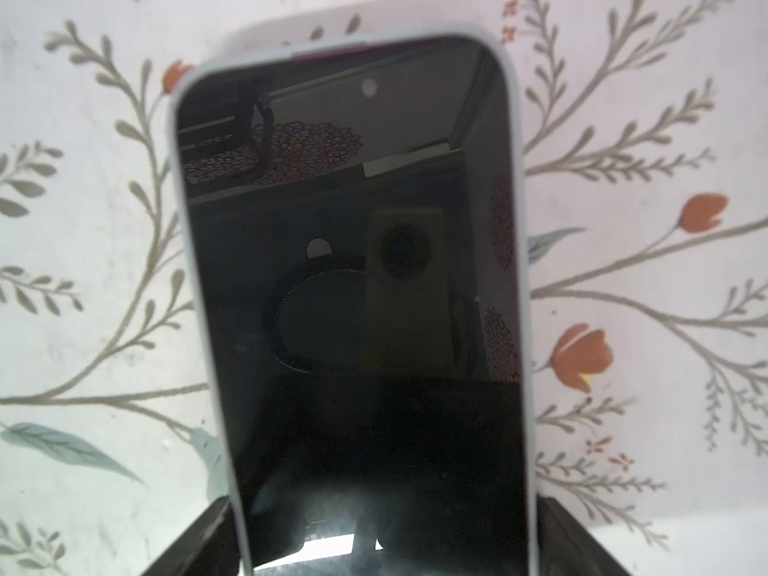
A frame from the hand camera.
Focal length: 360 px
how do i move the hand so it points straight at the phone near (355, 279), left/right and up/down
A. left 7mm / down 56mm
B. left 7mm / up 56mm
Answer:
B.
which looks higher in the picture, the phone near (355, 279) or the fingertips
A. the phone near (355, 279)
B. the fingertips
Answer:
A.
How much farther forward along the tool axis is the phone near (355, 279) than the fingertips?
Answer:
17mm
